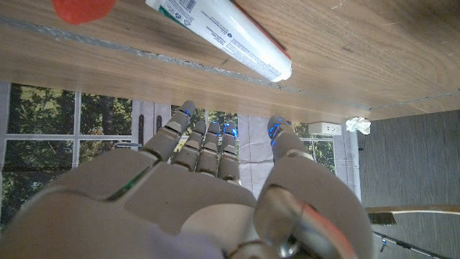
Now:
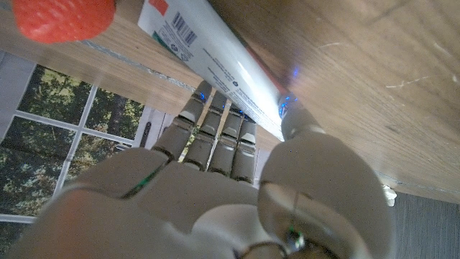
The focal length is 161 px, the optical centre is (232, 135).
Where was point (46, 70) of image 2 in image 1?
[23, 88]
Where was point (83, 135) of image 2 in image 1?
[81, 142]
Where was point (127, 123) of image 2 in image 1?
[120, 120]
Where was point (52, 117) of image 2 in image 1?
[45, 132]
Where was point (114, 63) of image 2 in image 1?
[102, 55]
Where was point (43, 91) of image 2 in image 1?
[27, 109]
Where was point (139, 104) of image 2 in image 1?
[127, 100]
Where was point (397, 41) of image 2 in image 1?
out of view
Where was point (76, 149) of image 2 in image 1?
[79, 156]
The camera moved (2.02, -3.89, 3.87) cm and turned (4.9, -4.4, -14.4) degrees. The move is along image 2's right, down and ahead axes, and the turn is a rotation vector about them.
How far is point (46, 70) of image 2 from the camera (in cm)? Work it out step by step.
In image 1: (23, 88)
Lens distortion: small, but non-square pixels can throw off triangulation
Depth ≈ 37.0 cm
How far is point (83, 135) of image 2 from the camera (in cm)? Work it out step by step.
In image 1: (81, 142)
Lens distortion: small
With the camera's turn undone = (81, 142) rotated by (-4.9, 4.4, 14.4) degrees = (104, 121)
Disparity in x = 104 - 83 = 21 px
Pixels from centre = 104 - 232 = -128 px
Depth = (focal length * move right - pixels from centre * move ahead) / disparity = (161 * 2.02 - (-128) * 3.87) / 21 = (325.22 - (-495.36)) / 21 = 820.58 / 21 = 39.1 cm
